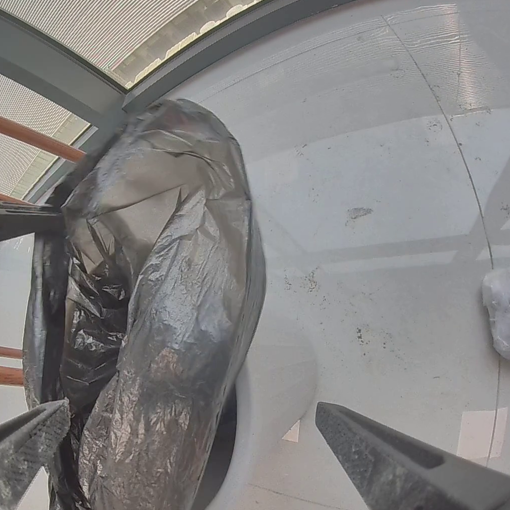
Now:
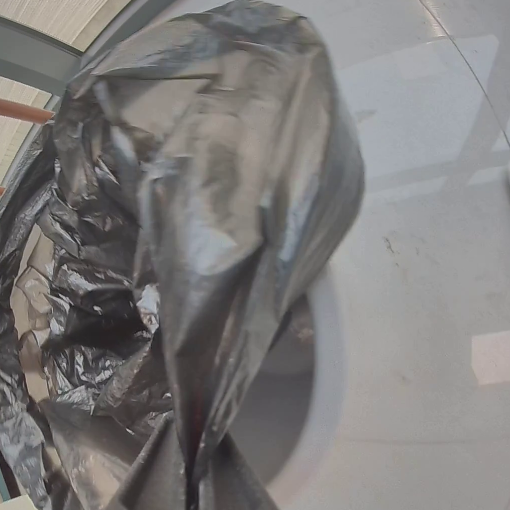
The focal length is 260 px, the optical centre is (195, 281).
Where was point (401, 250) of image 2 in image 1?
[369, 342]
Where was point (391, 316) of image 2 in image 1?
[350, 398]
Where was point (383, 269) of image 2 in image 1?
[350, 355]
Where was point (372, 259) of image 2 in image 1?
[342, 344]
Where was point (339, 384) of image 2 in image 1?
[296, 448]
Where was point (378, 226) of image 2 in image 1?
[353, 317]
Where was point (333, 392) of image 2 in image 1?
[290, 454]
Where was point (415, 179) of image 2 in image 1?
[394, 279]
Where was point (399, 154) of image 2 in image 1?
[384, 254]
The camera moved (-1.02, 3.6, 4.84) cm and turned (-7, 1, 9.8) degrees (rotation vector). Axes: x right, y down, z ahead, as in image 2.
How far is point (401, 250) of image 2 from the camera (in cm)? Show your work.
In image 1: (369, 342)
Lens distortion: too large to triangulate
Estimated depth: about 23.5 cm
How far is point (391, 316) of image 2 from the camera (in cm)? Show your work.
In image 1: (350, 398)
Lens distortion: too large to triangulate
Estimated depth: about 24.2 cm
